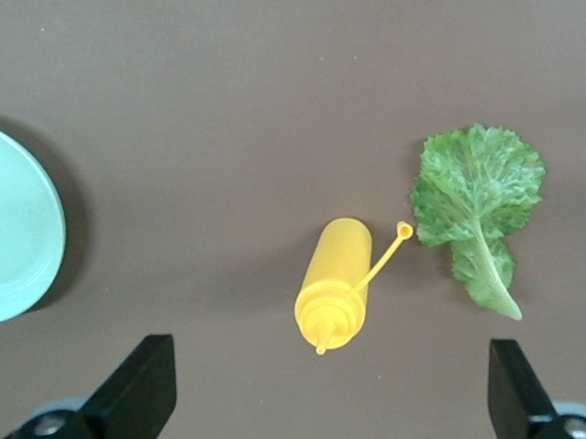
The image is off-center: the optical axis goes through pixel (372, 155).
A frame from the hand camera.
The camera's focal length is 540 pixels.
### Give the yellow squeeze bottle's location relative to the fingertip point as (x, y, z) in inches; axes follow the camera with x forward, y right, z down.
[7.1, -0.6, 1.5]

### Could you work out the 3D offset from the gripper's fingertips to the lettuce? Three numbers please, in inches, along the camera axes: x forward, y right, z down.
[11.7, 4.0, -1.4]

